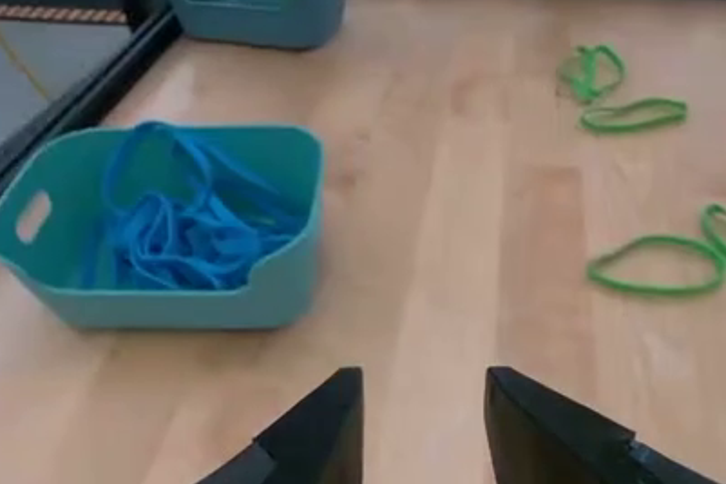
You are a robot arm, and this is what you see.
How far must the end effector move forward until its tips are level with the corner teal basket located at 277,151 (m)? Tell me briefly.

Still 0.231 metres.

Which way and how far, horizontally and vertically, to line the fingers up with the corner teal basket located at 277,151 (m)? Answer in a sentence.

Move 0.062 metres left and 0.023 metres up to align with the corner teal basket located at 277,151.

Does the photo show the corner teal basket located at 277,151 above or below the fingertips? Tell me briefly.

The corner teal basket located at 277,151 appears above the fingertips in the photo.

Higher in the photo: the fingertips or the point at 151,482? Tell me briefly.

The fingertips are higher in the photo.

